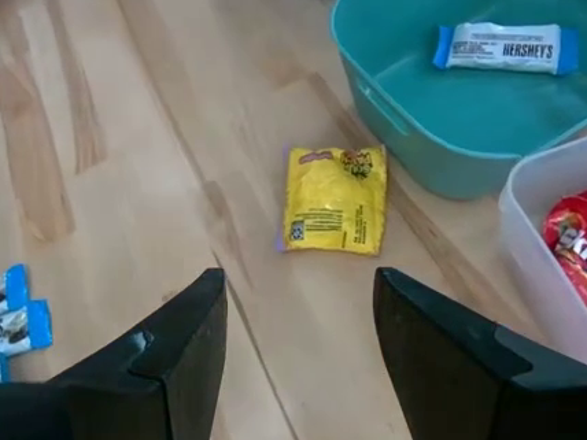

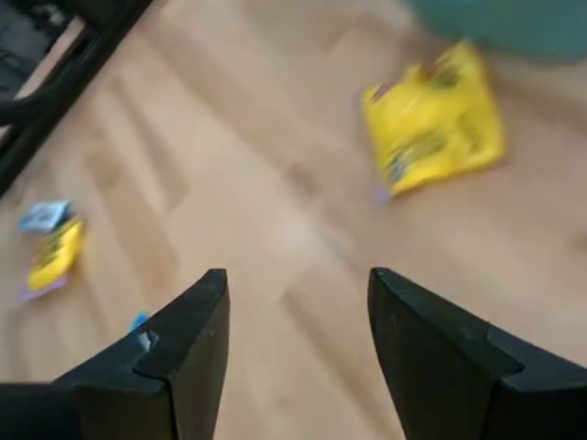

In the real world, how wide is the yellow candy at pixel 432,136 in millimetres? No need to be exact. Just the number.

67

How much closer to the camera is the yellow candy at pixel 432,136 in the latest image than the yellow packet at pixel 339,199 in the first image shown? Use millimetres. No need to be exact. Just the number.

54

